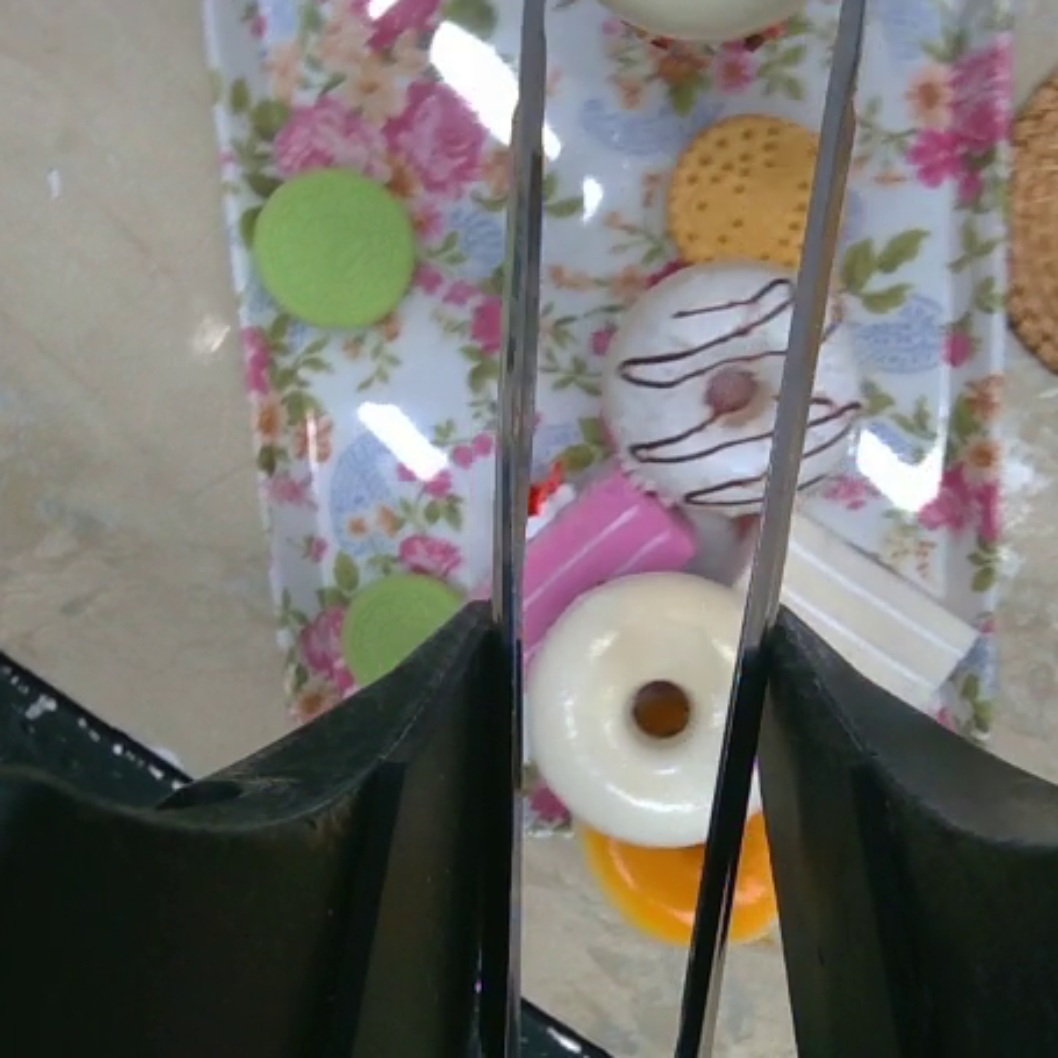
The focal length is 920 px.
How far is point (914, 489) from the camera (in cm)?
27.1
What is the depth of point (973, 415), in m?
0.258
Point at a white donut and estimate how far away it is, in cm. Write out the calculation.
Pixel: (645, 633)
Opposite edges: (606, 832), (646, 575)
Apparent size = √((646 − 606)² + (832 − 575)²) = 260 px
Actual size ≈ 6.5 cm
Distance from the camera = focal length × actual size ÷ apparent size = 920 × 6.5 ÷ 260 = 23.0 cm
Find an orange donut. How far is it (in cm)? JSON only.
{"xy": [649, 884], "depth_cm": 24.8}
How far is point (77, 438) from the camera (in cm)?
28.6
